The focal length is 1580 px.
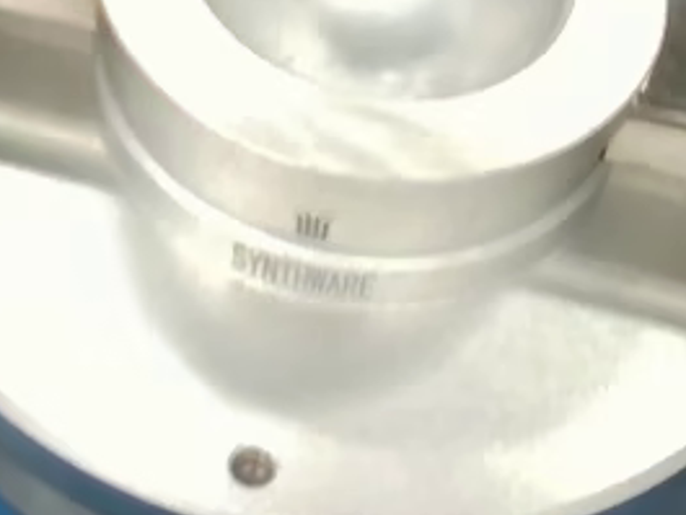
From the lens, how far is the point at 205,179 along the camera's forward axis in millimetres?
202

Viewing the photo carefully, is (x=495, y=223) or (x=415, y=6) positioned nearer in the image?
(x=495, y=223)

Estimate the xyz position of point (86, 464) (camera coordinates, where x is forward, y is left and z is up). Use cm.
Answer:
(19.5, 3.1, -2.5)

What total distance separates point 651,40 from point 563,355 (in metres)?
0.04

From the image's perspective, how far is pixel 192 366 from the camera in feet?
0.67

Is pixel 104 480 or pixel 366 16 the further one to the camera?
pixel 366 16

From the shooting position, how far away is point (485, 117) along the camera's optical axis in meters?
0.20

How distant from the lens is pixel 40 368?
0.659 ft

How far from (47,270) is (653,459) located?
8.3cm

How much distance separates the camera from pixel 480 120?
0.20 metres

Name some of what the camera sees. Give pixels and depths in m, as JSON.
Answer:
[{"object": "round metal block", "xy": [345, 208], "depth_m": 0.198}]

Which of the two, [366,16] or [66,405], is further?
[366,16]

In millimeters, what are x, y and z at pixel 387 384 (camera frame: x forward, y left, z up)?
(206, -6, -16)

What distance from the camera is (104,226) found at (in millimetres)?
214

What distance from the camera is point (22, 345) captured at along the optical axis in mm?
203

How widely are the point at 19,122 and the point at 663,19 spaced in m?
0.09

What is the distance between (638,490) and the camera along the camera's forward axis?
204 mm

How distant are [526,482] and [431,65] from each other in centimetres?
6.1
